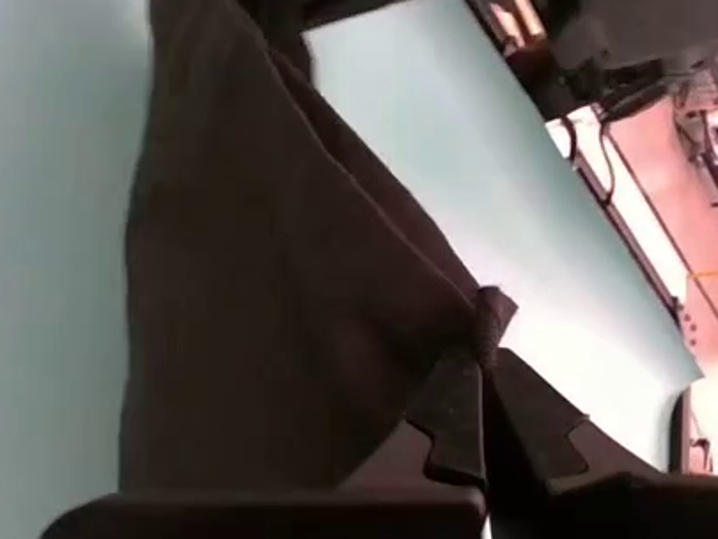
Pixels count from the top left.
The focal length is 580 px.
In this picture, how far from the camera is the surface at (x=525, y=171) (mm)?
Approximately 464 mm.

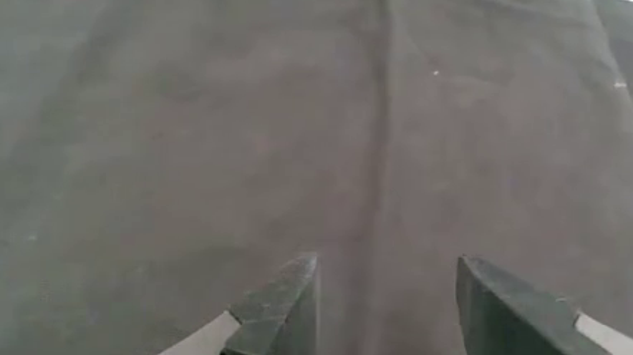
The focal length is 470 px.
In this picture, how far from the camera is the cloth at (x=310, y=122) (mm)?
Approximately 170 mm.

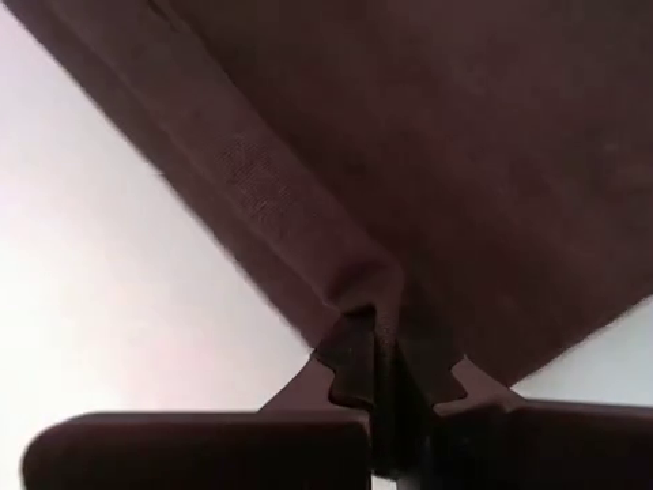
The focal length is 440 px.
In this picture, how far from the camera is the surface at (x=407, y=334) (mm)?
Approximately 84 mm.

